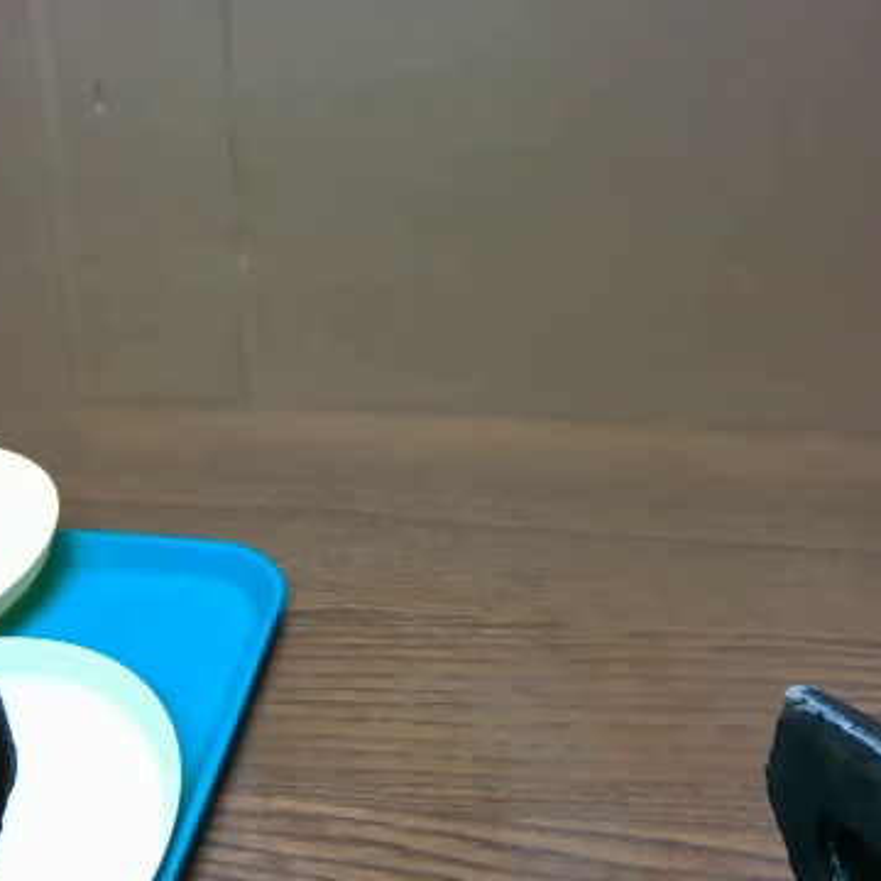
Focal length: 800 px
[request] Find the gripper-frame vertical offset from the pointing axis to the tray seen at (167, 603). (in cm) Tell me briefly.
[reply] It's 17.4 centimeters down.
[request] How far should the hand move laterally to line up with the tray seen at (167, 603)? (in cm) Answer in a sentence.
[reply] The horizontal offset in the image from the tool tip to the tray seen at (167, 603) is 11.4 centimeters left.
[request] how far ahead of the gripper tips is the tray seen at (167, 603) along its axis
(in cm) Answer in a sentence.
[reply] In the pointing direction, the distance still to close between the jaws and the tray seen at (167, 603) is 26.1 centimeters.
